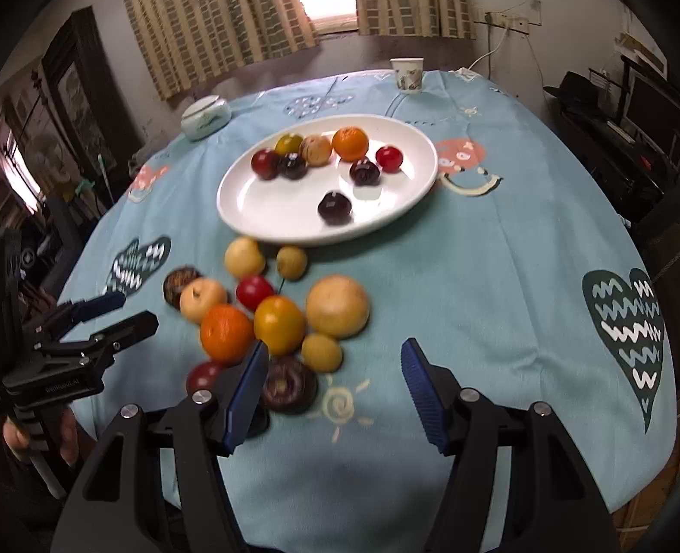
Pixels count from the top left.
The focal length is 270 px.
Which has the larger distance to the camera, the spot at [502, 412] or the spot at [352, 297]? the spot at [352, 297]
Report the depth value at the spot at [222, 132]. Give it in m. around 0.514 meters
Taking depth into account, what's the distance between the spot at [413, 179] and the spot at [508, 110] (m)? around 0.307 meters
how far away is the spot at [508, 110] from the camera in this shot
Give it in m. around 0.336 meters
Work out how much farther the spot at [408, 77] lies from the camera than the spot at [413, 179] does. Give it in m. around 0.166 meters
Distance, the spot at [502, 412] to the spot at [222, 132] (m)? around 0.676 meters
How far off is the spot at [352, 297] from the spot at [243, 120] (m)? around 0.578 meters
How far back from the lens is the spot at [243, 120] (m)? around 0.530 meters
